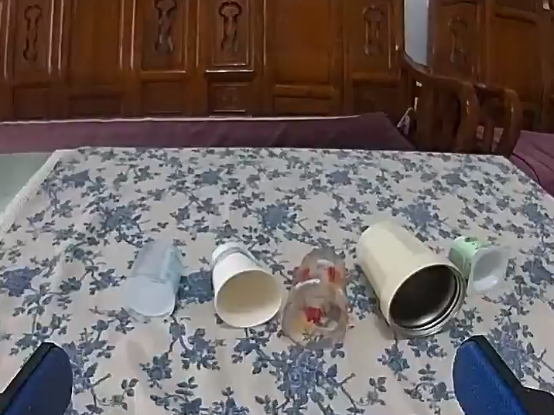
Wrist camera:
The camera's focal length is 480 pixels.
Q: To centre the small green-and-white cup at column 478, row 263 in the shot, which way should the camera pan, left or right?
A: right
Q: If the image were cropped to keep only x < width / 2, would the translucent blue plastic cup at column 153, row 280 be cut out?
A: no
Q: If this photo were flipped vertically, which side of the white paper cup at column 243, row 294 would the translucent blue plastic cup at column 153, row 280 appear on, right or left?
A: left
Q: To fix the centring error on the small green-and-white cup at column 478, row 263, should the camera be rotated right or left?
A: right
